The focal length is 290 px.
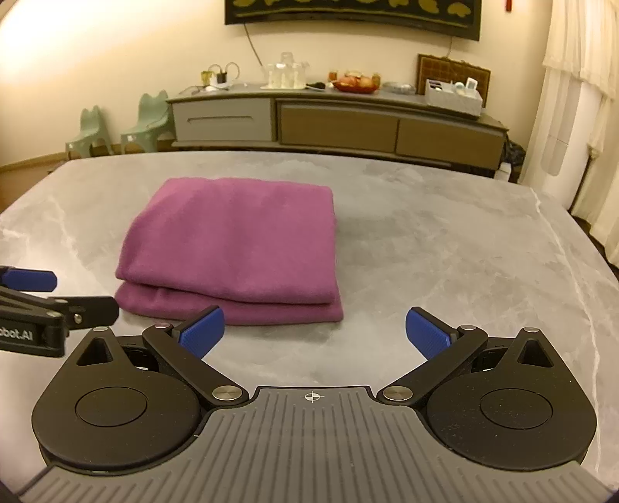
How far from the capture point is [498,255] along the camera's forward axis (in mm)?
343

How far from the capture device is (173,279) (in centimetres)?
24.1

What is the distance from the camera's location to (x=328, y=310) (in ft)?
0.819

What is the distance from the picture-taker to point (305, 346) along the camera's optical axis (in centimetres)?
23.6

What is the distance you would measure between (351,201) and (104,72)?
7.664 feet

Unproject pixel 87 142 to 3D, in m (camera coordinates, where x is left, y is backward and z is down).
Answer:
(1.856, -1.664, -0.900)

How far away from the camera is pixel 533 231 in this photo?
0.401m

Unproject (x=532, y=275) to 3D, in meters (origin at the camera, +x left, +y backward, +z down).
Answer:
(-0.289, -0.310, 0.030)

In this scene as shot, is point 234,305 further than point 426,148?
No

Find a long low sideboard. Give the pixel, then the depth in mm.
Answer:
[337,120], 1270 mm

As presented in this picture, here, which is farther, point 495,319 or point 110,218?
point 110,218

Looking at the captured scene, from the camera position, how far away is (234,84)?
1.494m

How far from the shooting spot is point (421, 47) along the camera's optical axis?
1240 millimetres

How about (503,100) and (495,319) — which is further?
(503,100)

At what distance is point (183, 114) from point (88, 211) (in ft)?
3.956

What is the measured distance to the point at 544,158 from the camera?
117.4 cm

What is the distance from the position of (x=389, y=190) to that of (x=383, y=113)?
37.15 inches

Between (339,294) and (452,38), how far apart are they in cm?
170.9
